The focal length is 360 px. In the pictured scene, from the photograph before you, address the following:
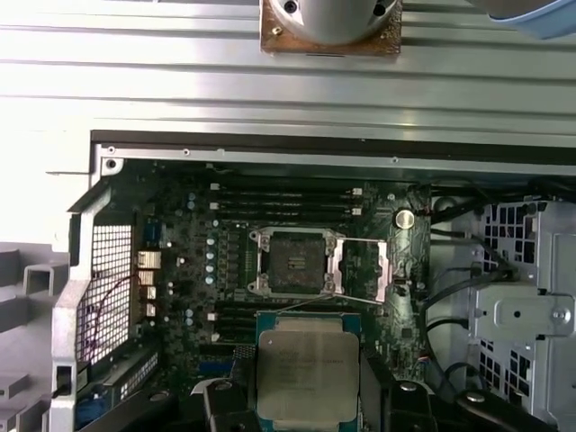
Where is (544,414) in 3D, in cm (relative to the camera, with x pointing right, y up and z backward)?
(22.0, -16.6, -30.1)

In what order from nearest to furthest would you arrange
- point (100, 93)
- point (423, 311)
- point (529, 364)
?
1. point (529, 364)
2. point (423, 311)
3. point (100, 93)

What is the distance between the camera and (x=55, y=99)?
40.6cm

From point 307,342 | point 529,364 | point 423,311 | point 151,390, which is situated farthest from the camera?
point 423,311

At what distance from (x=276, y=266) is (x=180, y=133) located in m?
0.191

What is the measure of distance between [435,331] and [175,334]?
11.24 inches

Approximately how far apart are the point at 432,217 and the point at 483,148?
0.168 meters

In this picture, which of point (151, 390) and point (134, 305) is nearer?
point (151, 390)

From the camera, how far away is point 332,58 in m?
0.408

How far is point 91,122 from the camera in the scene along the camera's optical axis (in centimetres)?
40.6

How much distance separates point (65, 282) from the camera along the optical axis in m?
0.376

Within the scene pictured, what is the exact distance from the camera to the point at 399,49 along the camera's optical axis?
0.399 meters

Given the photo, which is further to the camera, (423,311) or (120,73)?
(120,73)

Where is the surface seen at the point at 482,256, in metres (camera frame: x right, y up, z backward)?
(0.216, -0.040, -0.390)

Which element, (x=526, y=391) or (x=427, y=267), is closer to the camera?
(x=526, y=391)

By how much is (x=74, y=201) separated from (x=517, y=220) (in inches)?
14.75

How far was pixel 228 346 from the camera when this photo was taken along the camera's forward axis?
1.247ft

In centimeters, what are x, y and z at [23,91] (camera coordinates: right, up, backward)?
(-30.2, 14.8, -40.6)

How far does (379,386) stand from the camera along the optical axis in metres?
0.115

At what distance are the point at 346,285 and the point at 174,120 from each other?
26.8 cm

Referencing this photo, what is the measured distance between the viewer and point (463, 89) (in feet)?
1.339

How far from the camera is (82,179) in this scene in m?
0.236

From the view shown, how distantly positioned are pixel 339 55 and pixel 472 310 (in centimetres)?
30.2
